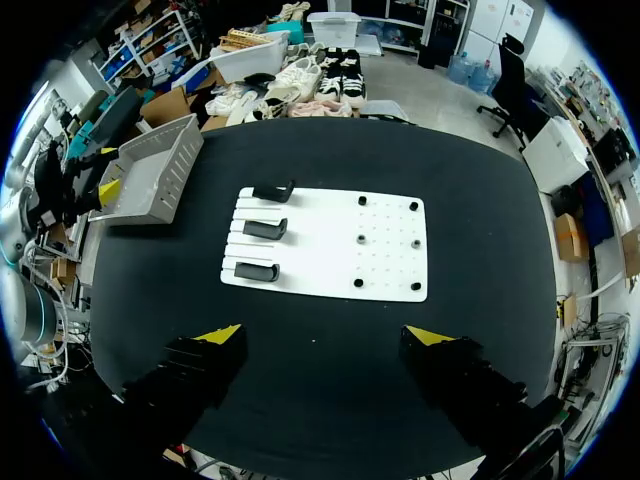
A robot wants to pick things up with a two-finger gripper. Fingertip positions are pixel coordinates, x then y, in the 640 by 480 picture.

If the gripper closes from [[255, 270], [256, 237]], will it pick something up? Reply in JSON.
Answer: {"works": false, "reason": "finger_hits_object"}

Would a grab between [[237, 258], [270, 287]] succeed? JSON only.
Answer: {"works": false, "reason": "slips"}

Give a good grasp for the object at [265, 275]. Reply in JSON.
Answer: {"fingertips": [[260, 289], [264, 259]]}

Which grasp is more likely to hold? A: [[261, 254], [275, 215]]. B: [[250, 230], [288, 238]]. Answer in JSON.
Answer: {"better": "A", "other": "too_narrow"}

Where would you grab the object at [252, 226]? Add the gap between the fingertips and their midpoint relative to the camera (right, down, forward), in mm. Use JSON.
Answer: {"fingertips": [[266, 247], [271, 220]], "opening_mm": 42, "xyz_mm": [-79, -25, 293]}

